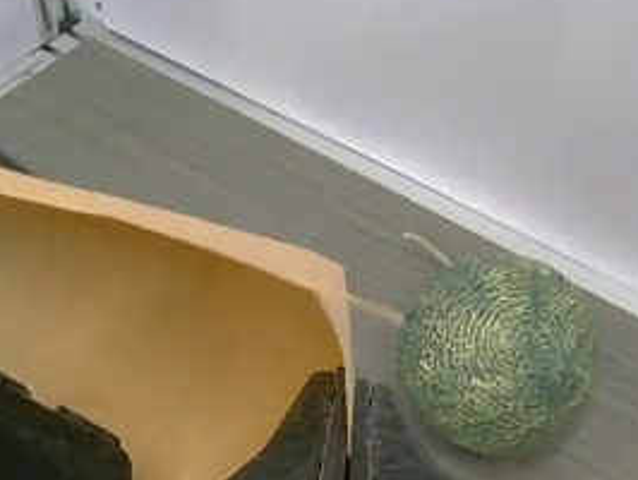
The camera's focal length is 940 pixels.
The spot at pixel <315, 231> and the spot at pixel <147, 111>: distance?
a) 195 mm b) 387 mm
a
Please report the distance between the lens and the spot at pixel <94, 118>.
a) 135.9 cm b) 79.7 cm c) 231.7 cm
b
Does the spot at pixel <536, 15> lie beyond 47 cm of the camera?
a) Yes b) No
a
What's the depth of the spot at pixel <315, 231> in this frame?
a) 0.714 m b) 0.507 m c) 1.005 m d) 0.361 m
a
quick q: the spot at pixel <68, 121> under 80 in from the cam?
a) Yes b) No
a
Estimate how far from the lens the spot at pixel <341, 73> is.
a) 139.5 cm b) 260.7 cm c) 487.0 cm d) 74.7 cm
d
